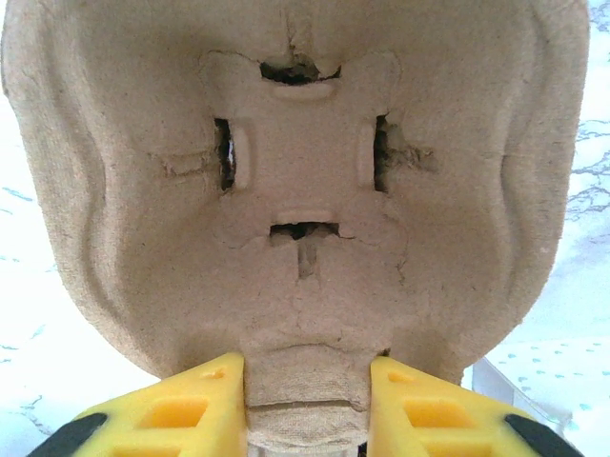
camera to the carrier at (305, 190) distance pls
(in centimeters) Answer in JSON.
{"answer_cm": 10.9}
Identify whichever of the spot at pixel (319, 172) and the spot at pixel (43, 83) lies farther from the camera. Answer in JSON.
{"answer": "spot at pixel (319, 172)"}
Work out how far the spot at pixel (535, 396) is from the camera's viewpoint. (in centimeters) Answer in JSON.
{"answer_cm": 19.2}
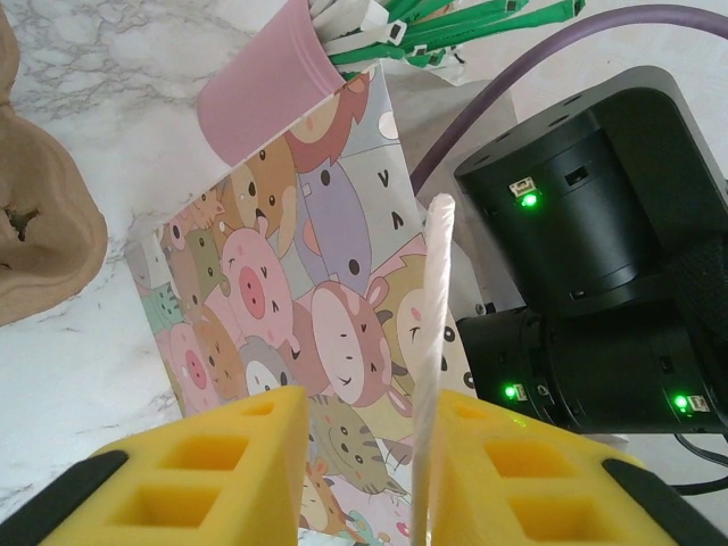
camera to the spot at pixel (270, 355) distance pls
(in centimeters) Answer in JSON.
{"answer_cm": 23.3}
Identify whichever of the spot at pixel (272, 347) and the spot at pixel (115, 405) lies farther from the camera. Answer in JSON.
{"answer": "spot at pixel (115, 405)"}
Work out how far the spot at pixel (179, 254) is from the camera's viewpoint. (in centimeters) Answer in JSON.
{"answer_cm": 27.6}
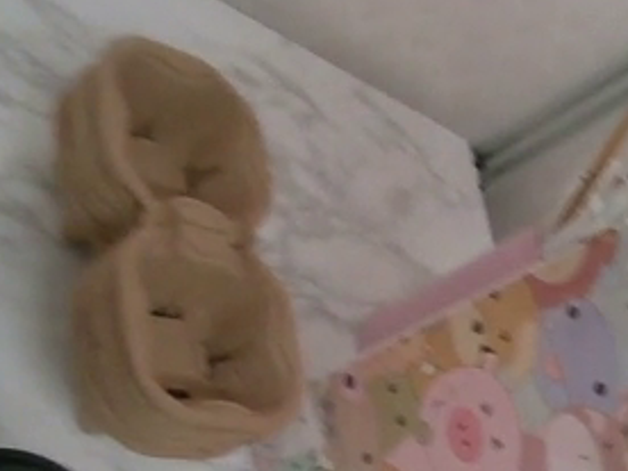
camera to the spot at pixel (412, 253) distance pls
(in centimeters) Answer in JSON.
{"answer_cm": 75.8}
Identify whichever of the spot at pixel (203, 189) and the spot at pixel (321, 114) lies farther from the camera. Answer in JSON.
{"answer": "spot at pixel (321, 114)"}
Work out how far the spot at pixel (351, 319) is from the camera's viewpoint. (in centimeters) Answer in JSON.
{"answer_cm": 65.4}
